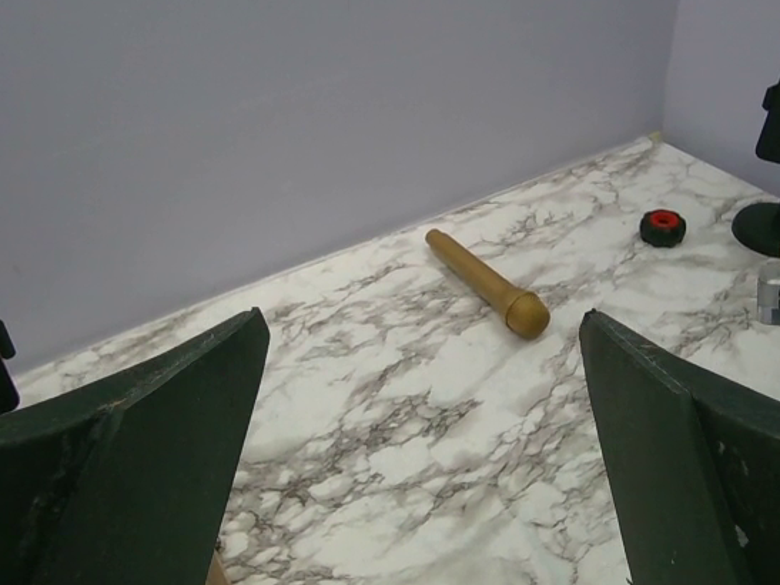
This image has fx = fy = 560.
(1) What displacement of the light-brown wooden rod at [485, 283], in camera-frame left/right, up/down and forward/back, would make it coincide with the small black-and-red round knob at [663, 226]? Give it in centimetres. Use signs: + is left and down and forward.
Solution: -23.8, -7.2, 6.0
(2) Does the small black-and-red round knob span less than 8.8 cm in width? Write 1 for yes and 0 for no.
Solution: 1
